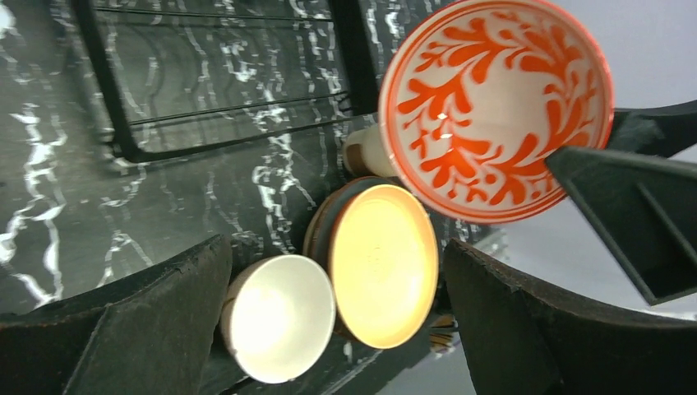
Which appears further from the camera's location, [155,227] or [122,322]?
[155,227]

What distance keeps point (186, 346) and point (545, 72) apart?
0.21 meters

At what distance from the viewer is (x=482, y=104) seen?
0.21 meters

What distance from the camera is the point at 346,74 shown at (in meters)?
0.46

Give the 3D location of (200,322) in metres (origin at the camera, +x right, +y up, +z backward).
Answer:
(-0.047, -0.040, -0.117)

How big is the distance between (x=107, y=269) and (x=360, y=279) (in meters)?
0.26

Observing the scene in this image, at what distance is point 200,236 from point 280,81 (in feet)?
0.66

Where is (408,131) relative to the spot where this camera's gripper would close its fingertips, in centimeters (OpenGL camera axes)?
(4.2, 6.0, -6.7)

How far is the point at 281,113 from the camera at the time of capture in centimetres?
41.5

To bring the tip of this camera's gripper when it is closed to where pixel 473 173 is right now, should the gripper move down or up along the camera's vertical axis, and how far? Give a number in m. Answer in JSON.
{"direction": "up", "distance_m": 0.034}

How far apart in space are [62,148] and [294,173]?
0.727 feet

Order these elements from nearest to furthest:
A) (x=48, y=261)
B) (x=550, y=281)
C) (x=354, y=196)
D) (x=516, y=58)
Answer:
1. (x=516, y=58)
2. (x=48, y=261)
3. (x=354, y=196)
4. (x=550, y=281)

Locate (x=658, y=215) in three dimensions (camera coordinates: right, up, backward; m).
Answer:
(0.135, -0.006, -0.149)

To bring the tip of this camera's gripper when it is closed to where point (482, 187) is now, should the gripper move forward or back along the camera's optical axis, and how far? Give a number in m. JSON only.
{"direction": "forward", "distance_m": 0.055}

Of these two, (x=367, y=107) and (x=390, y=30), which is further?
(x=390, y=30)

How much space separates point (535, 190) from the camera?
7.35 inches

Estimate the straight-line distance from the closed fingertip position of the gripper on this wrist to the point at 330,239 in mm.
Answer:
244

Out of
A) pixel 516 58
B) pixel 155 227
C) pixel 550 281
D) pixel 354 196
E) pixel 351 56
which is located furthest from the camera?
pixel 550 281

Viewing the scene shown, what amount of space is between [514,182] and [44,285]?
333 millimetres

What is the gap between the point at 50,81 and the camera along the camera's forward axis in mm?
270

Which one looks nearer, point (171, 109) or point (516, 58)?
point (516, 58)

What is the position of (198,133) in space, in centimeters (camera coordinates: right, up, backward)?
(-14.1, 6.6, -34.7)

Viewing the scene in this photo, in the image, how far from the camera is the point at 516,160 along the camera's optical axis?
20.4 cm

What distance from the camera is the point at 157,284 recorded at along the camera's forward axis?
9.0cm

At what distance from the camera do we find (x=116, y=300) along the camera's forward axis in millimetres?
78

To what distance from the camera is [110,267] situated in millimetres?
291

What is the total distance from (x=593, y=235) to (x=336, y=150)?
21.93 inches
